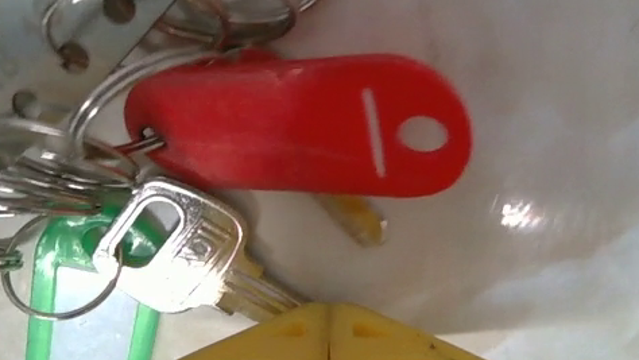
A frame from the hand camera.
A person faces the camera. To push the red tag at (302,124) toward the green tag at (86,326), which way should they slide it, their left or right? -> Right
Making a two-panel strip of the silver key at (173,246) and the red tag at (302,124) arranged as they are in the photo, which panel goes on the left, the silver key at (173,246) or the red tag at (302,124)? -> The silver key
Which side edge of the image, left or right, would the silver key at (173,246) reach first if pushed sideways along the shortest route out? -> Left
